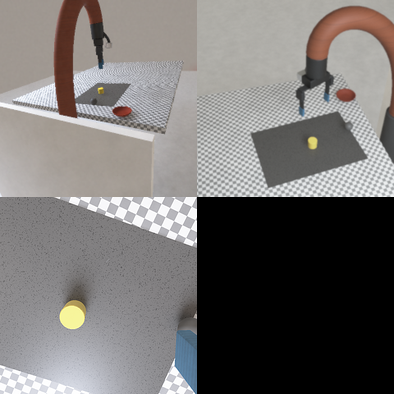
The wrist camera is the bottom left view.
**What's the distance from my viewpoint to the ball at (x=193, y=326)?
A: 0.523 metres B: 0.242 metres**
B

**Compute the norm of the vector from the ball at (x=193, y=326) to the cylinder at (x=73, y=315).
A: 0.282 metres B: 0.511 metres C: 0.923 metres D: 0.156 metres**
D

**Along the viewing direction, how far away is the cylinder at (x=73, y=315)?
A: 0.868 metres B: 0.454 metres C: 0.238 metres**
C

**What depth does the camera see point (x=135, y=259) at?
A: 0.816 metres B: 0.457 metres C: 0.256 metres D: 1.458 metres**
C

**Now find how far point (x=165, y=387) is from point (x=135, y=259).
A: 0.400 metres B: 0.106 metres C: 0.206 metres D: 0.055 metres**
C

**Please report the distance between the lens and point (x=81, y=265).
A: 0.257 metres B: 0.559 metres C: 1.218 metres D: 0.118 metres**
A

**Give the depth of point (x=102, y=310) relative to the camera.
A: 0.813 metres B: 0.389 metres C: 0.269 metres D: 0.562 metres**
C

**what is distance of point (x=9, y=346) to the camera
A: 0.583 metres B: 1.220 metres C: 2.553 metres D: 0.278 metres**
D

